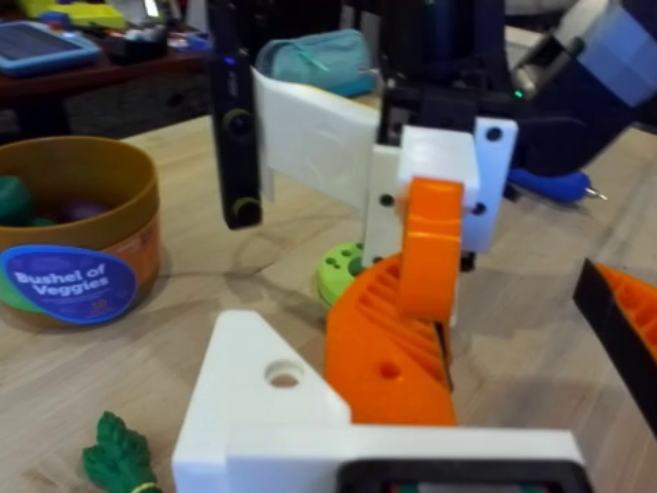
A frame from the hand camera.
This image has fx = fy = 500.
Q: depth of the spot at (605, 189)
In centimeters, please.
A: The camera is 64.2 cm from the spot at (605, 189).
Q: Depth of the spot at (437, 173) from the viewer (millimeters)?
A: 183 mm or so.
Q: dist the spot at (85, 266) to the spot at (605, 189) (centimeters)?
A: Straight line: 61.4 cm.
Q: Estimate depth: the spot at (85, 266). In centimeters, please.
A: Its depth is about 33.5 cm.
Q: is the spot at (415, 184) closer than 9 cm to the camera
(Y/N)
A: N.
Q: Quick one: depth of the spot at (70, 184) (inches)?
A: About 16.6 in from the camera.
